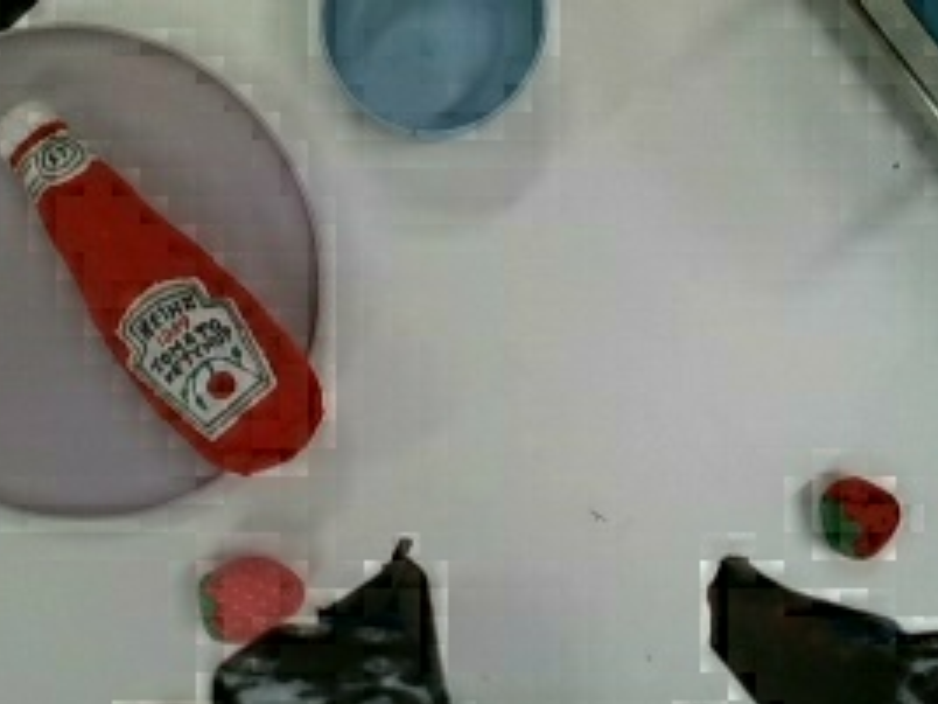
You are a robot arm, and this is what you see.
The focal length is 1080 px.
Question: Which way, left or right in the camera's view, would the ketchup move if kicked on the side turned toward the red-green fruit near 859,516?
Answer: Left

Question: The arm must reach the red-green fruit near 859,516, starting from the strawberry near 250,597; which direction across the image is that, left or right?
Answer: Right

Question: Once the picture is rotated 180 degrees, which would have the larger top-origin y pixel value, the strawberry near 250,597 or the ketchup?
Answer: The ketchup

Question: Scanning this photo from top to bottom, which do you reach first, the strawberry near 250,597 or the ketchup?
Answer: The ketchup

